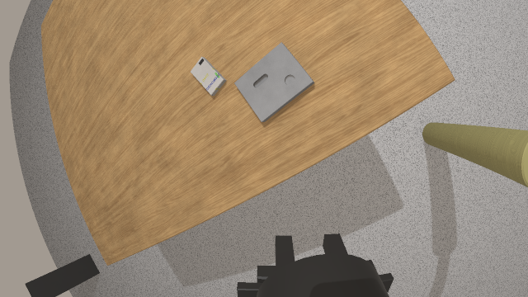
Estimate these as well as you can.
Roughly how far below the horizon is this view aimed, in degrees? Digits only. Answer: 68
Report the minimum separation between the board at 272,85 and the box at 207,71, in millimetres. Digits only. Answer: 22
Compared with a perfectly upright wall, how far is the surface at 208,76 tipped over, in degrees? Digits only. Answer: 90
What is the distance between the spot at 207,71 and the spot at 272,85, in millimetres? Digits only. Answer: 121
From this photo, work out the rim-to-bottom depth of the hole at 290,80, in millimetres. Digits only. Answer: 3
